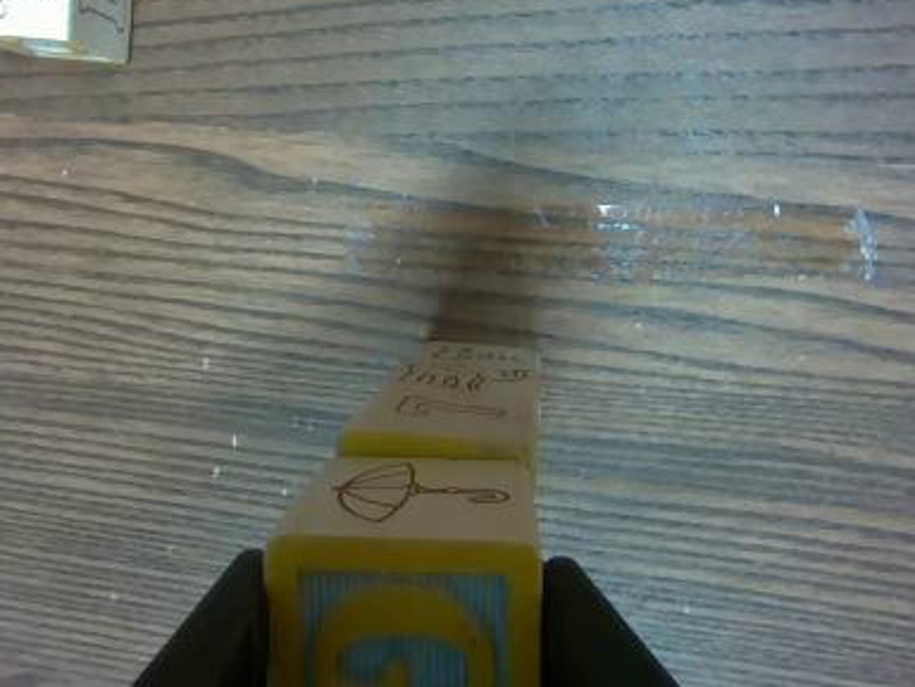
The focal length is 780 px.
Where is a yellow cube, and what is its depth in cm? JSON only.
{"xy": [403, 576], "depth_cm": 8.1}
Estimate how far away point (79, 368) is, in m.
0.218
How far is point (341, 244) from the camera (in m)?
0.204
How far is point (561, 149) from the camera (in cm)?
19.4
